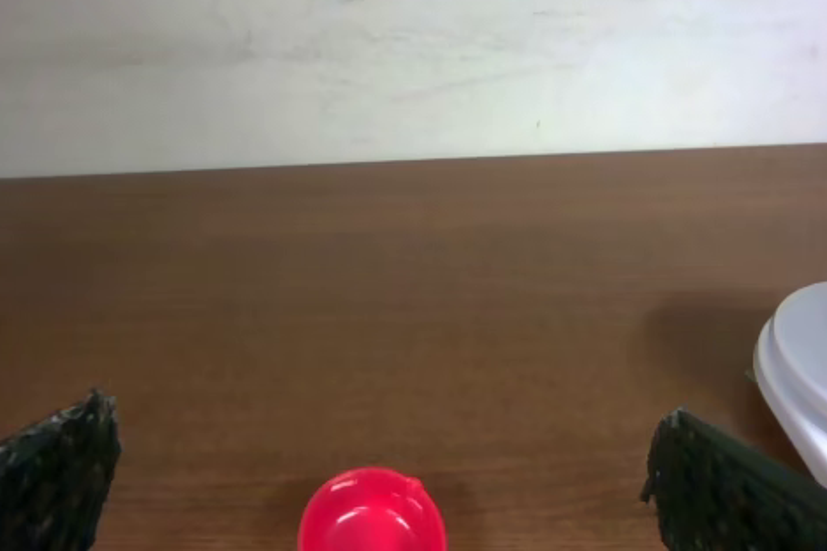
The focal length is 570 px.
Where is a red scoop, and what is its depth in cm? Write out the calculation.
Position in the image: (370, 513)
Opposite edges: (307, 509), (437, 509)
Apparent span = 437 − 307 = 130 px
Physical span ≈ 5.4 cm
Depth = focal length × physical span ÷ apparent span = 570 × 5.4 ÷ 130 = 23.7 cm
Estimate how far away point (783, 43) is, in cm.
55.7
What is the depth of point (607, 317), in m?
0.379
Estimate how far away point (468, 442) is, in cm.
29.9
